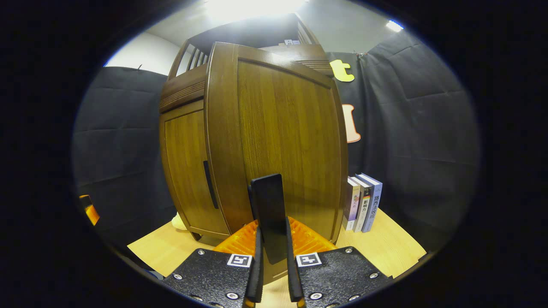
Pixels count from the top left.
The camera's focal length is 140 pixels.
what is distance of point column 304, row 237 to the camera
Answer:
Close to 0.097 m.
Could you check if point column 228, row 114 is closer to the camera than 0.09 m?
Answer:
no
